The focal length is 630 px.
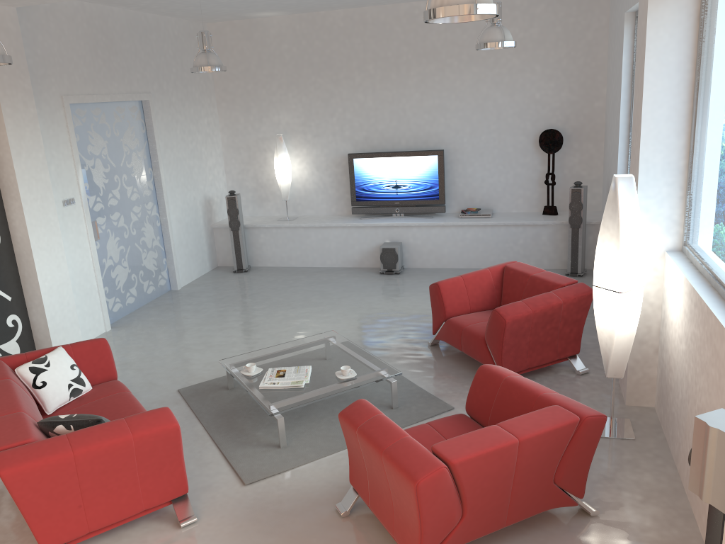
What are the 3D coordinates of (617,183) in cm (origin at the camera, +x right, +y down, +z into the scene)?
(159, -55, 391)

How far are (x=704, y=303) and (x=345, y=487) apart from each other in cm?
235

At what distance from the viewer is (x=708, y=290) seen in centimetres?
350

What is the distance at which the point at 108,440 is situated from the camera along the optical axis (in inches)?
134

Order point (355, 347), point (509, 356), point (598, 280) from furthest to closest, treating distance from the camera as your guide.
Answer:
point (355, 347)
point (509, 356)
point (598, 280)

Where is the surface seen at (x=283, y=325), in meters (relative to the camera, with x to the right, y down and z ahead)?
(-0.86, 0.58, 6.86)

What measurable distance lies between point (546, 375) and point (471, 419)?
1633mm

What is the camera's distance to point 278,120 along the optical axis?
9270 mm

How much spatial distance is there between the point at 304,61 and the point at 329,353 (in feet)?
17.1

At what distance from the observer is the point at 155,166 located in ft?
26.3

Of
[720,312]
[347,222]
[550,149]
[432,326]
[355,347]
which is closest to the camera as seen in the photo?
[720,312]

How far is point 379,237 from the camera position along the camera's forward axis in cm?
875

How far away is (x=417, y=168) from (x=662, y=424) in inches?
203

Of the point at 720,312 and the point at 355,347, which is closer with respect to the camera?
the point at 720,312

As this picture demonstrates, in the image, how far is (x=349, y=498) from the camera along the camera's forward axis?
373cm

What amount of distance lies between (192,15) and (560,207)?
218 inches

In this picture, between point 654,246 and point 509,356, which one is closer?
point 654,246

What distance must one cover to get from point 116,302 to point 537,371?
4839mm

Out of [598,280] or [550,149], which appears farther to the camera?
[550,149]

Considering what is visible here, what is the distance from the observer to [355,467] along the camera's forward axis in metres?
3.64

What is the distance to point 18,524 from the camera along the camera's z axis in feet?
12.5

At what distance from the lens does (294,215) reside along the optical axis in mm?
9601

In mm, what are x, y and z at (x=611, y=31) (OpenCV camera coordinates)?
(3002, -2900, 7574)
